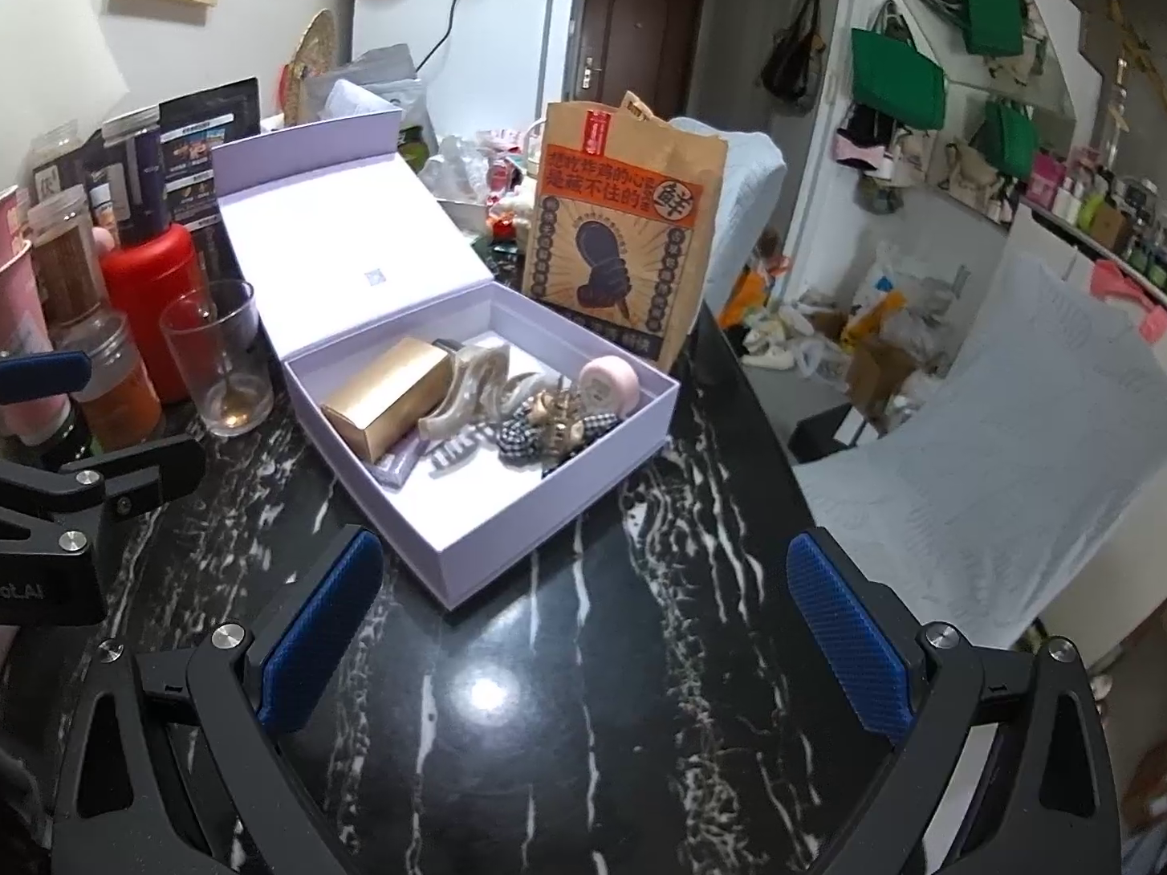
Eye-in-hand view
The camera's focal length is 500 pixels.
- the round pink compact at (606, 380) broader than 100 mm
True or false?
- False.
